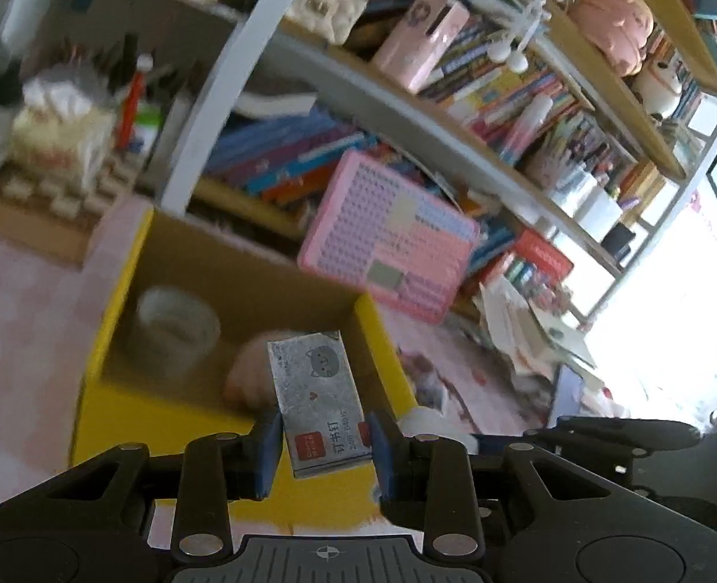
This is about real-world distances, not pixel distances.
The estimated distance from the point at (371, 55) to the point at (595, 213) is 54.4 cm.
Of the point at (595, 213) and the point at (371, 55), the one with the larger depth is the point at (595, 213).
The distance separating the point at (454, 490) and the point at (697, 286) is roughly 212.5 cm.
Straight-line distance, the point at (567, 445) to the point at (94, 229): 44.8 cm.
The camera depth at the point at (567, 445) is 18.7 cm.
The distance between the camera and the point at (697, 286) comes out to 153.8 cm.
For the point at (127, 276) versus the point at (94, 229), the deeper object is the point at (94, 229).
